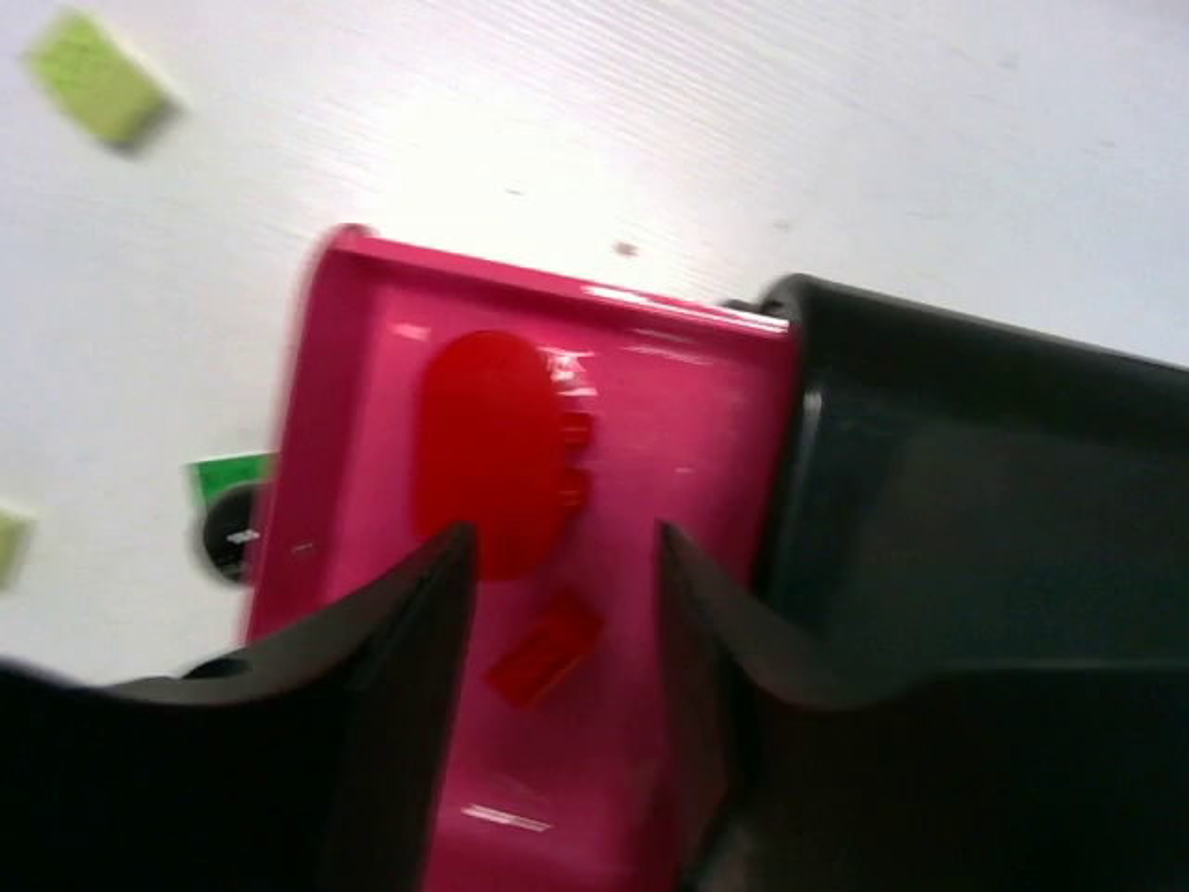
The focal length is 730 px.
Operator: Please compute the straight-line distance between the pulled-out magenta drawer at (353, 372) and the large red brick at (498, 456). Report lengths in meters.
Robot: 0.052 m.
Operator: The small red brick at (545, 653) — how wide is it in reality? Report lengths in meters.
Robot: 0.017 m.
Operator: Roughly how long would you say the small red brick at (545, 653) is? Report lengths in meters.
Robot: 0.038 m.
